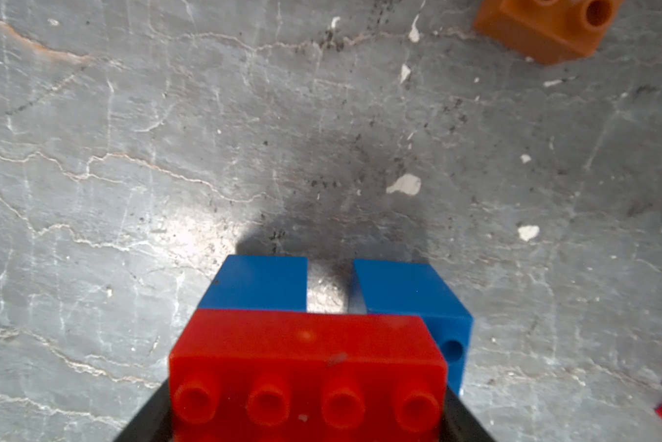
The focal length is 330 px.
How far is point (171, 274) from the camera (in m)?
0.138
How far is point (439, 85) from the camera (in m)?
0.120
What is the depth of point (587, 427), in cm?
14.6
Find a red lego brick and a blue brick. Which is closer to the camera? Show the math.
Red lego brick: pixel (303, 393), depth ≈ 7.6 cm
Blue brick: pixel (391, 287), depth ≈ 11.5 cm
Comparison: 7.6 < 11.5
Closer: red lego brick
